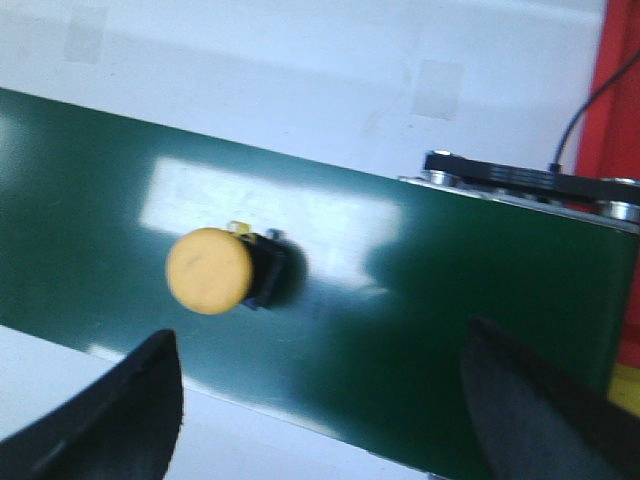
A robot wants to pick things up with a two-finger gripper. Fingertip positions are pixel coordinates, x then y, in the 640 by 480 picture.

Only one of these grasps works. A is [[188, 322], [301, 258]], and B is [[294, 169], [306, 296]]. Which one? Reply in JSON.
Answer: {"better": "A", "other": "slips"}

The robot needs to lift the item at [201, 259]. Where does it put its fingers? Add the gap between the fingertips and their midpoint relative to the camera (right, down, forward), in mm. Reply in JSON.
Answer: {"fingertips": [[230, 208], [236, 334]], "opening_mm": 53, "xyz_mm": [-35, 18, 209]}

